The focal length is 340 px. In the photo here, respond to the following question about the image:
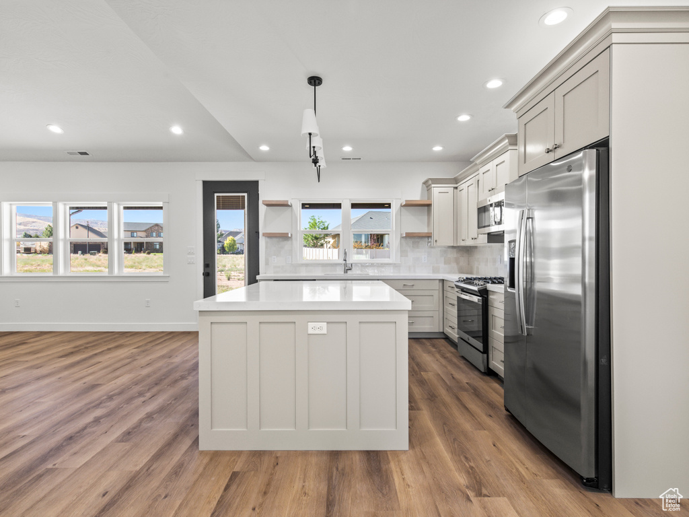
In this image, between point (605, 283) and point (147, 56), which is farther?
point (147, 56)

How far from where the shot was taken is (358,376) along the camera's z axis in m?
2.05

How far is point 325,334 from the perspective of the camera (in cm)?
206

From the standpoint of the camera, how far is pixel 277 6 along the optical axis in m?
1.95

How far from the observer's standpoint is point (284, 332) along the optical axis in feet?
6.77

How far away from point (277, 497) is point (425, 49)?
2837 mm

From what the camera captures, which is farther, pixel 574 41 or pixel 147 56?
pixel 147 56

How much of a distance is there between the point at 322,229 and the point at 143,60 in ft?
10.0

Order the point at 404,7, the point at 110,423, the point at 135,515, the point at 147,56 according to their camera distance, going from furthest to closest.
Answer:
the point at 147,56 → the point at 110,423 → the point at 404,7 → the point at 135,515

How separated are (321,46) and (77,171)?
4.98 m

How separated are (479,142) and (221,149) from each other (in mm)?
3516

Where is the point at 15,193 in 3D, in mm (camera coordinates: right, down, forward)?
(-5067, -999, 5262)

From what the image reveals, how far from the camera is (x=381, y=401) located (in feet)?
6.73

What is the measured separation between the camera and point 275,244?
17.4 ft

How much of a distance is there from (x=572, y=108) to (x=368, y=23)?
4.23 feet

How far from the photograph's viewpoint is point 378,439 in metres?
2.05

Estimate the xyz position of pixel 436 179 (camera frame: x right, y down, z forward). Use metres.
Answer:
(1.33, -1.15, 4.96)

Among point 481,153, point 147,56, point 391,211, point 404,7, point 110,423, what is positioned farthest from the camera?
point 391,211

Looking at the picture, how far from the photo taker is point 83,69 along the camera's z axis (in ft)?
9.74

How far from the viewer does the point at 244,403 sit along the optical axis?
206 cm

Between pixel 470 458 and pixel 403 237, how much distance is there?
360 cm

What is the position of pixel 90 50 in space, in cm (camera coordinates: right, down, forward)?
(-201, -165, 271)

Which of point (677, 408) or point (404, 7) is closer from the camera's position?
point (677, 408)
